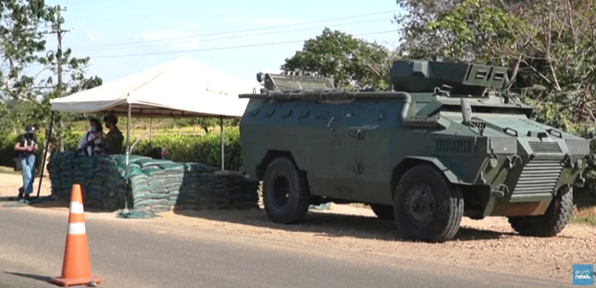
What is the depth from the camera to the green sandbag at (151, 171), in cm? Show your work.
Edges: (144, 172), (162, 168)
Physical span parallel to the image plane ≈ 33.8 cm
Span in the image = √((162 - 144)² + (172 - 168)²) = 18 px
Focal length ≈ 920 px
Distance = focal length · physical span / span in the image = 920 · 33.8 / 18 = 1727.6 cm
